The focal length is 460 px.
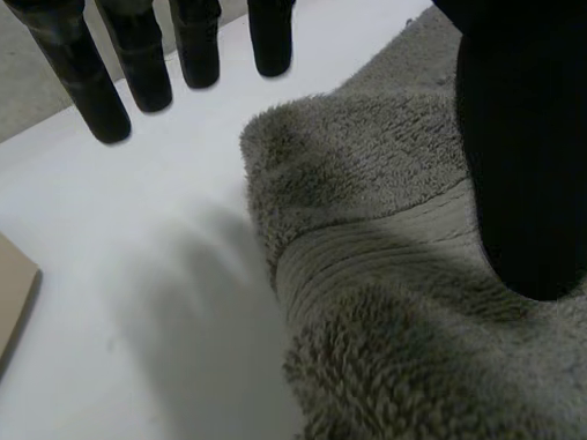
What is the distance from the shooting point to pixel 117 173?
338 mm

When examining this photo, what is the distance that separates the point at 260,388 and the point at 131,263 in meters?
0.116

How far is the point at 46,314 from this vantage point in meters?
0.218

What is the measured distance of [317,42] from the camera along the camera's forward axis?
44.2 centimetres

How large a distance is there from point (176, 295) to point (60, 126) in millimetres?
429

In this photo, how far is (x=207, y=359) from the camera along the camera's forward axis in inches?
6.46

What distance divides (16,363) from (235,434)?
4.71 inches

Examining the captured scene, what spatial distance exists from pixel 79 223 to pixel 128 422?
6.88 inches

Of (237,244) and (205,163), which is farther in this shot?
(205,163)

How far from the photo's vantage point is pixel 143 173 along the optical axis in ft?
1.053

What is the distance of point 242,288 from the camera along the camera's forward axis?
0.190m

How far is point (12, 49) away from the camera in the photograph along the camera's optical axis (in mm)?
558

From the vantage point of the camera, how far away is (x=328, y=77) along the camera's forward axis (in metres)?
0.352

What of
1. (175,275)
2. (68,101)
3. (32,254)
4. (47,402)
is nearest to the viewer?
(47,402)

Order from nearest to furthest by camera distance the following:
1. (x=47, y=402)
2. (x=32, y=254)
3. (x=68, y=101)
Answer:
1. (x=47, y=402)
2. (x=32, y=254)
3. (x=68, y=101)

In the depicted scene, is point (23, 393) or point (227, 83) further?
point (227, 83)

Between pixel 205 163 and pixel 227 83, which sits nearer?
pixel 205 163

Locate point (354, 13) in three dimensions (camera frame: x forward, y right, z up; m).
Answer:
(0.485, 0.064, 0.219)

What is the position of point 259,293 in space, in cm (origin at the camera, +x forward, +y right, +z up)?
(18.4, -1.4, -3.0)

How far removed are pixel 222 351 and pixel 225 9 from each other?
0.659 m

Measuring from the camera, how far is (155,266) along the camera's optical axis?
0.223m

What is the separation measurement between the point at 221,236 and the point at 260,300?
0.184 ft

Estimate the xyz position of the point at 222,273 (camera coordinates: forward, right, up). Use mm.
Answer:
(202, -32, -24)
